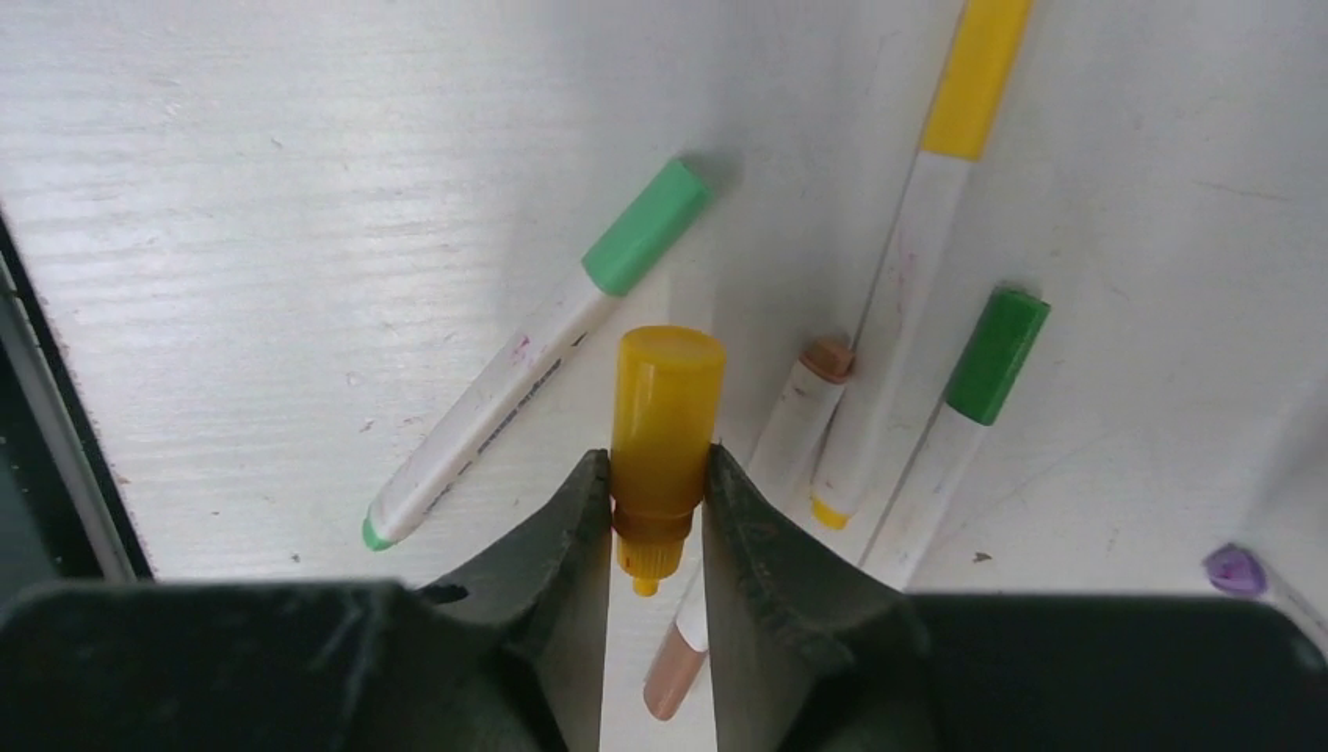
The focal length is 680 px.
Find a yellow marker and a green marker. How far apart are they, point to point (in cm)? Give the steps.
Yellow marker: pixel (671, 356), depth ≈ 12.3 cm
Green marker: pixel (671, 202), depth ≈ 14.3 cm
Difference across the image ≈ 3.3 cm
Depth difference = 14.3 − 12.3 = 2.0 cm
Total distance = √(difference across the image² + depth difference²) = √(3.3² + 2.0²) = 3.9 cm
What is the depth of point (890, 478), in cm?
17.9
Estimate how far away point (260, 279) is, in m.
0.154
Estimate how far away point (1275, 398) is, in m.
0.172
